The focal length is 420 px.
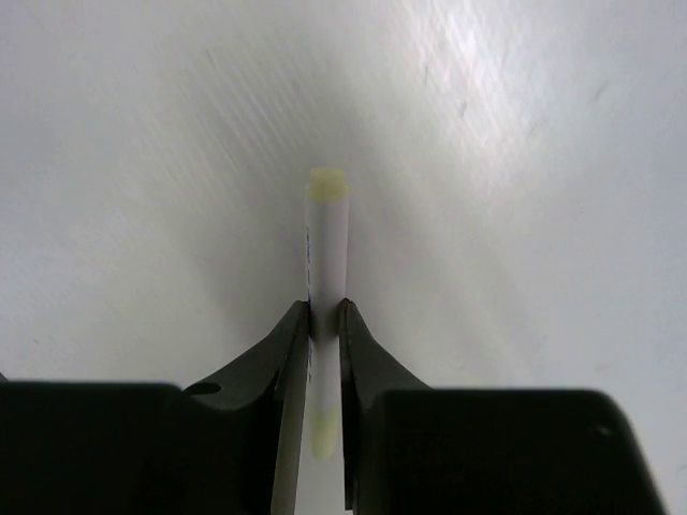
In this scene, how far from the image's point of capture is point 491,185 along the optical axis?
18.6 cm

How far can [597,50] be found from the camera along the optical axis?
0.165 meters

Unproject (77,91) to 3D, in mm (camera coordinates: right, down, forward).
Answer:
(-122, -79, 191)

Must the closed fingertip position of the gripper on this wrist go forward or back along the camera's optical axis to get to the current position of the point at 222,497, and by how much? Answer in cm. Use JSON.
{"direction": "back", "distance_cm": 9.6}

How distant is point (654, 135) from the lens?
17.3 cm

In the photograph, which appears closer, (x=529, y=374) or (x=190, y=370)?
(x=529, y=374)

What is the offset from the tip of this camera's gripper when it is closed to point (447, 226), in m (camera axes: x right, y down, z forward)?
(0.054, -0.034, 0.045)

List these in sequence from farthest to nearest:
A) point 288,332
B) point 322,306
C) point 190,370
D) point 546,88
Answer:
point 190,370
point 546,88
point 322,306
point 288,332

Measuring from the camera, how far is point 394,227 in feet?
0.647

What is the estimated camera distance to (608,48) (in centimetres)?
16.5

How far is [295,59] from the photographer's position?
178 millimetres

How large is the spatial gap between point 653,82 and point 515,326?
0.118m

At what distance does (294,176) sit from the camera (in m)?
0.194

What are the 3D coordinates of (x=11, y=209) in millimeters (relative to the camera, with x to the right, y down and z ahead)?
(-171, -28, 214)

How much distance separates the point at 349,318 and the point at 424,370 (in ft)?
0.365

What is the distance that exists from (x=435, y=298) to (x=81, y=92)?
19.2 centimetres

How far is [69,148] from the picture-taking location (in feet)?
0.658

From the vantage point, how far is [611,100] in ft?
0.560

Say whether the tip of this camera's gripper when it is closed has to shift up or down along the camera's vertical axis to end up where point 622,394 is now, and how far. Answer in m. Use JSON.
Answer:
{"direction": "down", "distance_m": 0.051}

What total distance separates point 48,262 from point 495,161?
0.231 metres

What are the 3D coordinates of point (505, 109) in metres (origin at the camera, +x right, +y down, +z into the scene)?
(0.068, -0.065, 0.176)

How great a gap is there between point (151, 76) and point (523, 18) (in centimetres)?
15.9

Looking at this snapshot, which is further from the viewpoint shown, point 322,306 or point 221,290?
point 221,290

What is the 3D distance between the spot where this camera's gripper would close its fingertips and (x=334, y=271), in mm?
23

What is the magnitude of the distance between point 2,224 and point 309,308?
18.7 centimetres

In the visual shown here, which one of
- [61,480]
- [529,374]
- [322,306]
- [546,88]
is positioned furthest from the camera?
[529,374]

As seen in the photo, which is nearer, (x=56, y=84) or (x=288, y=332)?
(x=288, y=332)
